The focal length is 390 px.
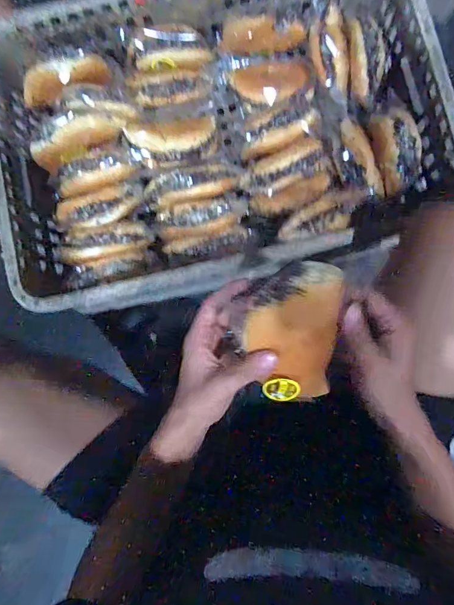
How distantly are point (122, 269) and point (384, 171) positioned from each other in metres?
0.398

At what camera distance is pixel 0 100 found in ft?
1.769

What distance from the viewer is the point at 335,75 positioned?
1.826ft

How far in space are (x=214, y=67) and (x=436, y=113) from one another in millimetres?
355

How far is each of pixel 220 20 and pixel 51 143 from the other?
1.029 ft

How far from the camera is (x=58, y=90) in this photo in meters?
0.543

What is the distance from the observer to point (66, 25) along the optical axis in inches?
20.37

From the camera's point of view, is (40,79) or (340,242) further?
(40,79)

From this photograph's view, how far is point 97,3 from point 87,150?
0.197 m

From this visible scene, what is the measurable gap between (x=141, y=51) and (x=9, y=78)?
0.626ft

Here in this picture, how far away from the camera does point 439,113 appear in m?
0.490

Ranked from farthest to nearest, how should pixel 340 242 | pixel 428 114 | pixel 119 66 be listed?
1. pixel 119 66
2. pixel 428 114
3. pixel 340 242

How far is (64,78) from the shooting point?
1.763ft

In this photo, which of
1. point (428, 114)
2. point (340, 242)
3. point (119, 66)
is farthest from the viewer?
point (119, 66)

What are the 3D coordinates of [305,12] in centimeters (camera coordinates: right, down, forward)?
(12.6, -46.7, 58.5)

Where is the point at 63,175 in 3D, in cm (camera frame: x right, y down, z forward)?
(-23.4, -18.4, 54.6)

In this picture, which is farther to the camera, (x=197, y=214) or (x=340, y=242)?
(x=197, y=214)

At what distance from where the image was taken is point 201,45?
1.919 ft

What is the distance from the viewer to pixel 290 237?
47.9 cm

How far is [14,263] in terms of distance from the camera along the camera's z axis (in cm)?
50.6

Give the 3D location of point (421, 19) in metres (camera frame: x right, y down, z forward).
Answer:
(0.251, -0.367, 0.467)

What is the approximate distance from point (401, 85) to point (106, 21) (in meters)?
0.440

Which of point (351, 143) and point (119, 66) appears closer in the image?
point (351, 143)
